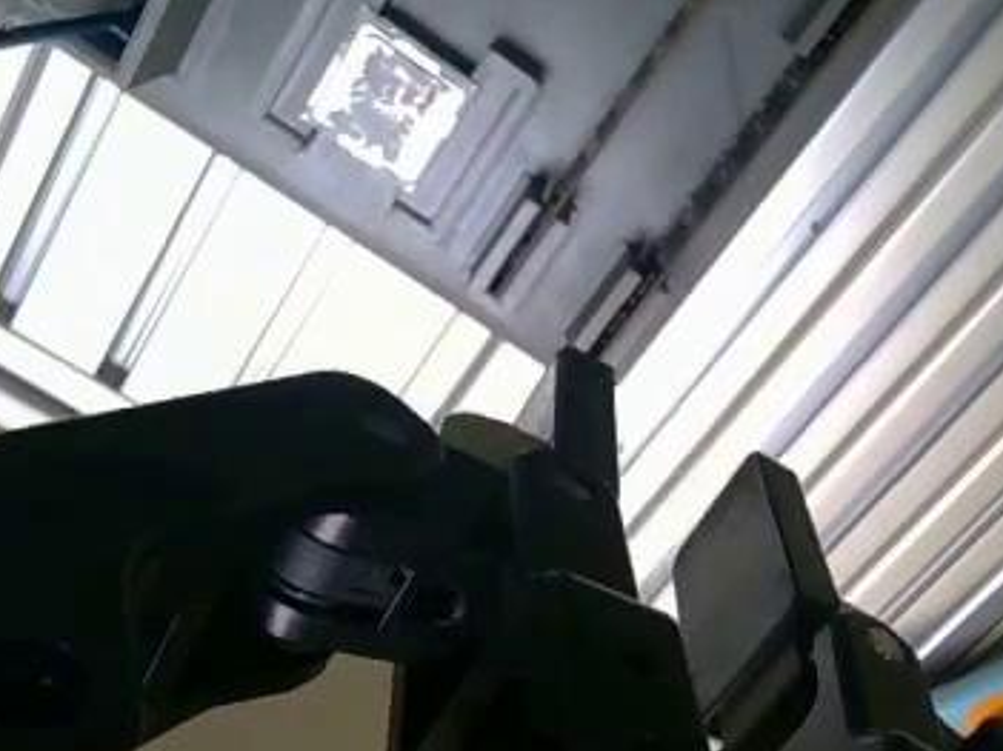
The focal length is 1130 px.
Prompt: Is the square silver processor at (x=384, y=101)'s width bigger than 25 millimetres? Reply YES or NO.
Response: YES

